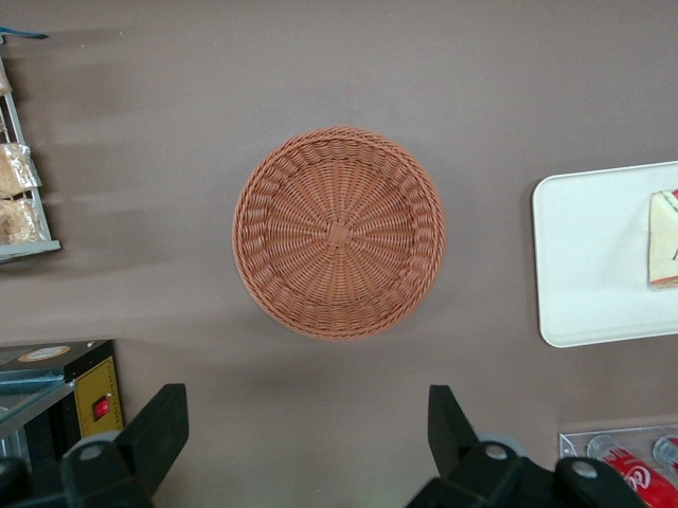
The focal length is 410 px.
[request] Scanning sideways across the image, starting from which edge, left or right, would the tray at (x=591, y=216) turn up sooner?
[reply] Right
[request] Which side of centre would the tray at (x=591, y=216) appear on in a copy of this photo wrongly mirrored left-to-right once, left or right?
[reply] Left
